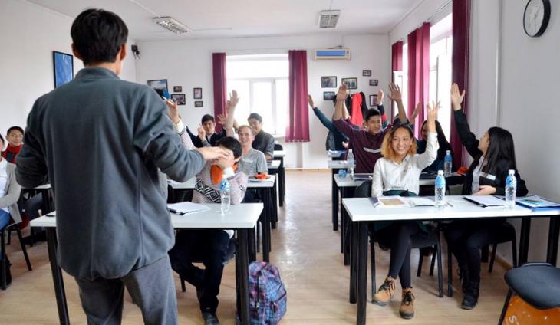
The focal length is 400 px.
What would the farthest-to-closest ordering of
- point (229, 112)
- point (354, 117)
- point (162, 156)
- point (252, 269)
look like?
point (354, 117) → point (229, 112) → point (252, 269) → point (162, 156)

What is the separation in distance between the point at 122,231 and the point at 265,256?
1960 millimetres

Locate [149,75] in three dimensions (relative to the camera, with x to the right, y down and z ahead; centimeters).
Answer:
(-296, -198, 917)

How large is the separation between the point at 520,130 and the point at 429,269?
4.35 feet

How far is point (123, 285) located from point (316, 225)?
11.3ft

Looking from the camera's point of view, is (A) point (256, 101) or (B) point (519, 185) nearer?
(B) point (519, 185)

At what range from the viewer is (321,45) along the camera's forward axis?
8.83m

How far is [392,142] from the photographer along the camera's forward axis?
3.07 meters

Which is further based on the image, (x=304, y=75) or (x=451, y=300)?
(x=304, y=75)

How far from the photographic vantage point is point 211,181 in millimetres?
2775

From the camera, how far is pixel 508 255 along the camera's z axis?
133 inches

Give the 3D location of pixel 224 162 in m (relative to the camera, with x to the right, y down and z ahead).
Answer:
(-0.30, 0.00, 2.14)

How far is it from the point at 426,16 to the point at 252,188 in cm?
397

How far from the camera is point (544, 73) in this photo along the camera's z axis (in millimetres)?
2846

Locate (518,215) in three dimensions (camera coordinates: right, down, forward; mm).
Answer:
(1368, 306, 2316)

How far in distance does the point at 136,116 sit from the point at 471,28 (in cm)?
398

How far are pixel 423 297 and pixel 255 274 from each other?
1231 millimetres

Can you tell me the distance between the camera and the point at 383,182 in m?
3.13

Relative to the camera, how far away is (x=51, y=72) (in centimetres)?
624

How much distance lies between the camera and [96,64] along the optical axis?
121 cm

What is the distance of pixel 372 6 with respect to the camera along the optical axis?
6414 mm

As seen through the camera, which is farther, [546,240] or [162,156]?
[546,240]

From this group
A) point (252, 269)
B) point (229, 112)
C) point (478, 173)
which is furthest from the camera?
point (229, 112)
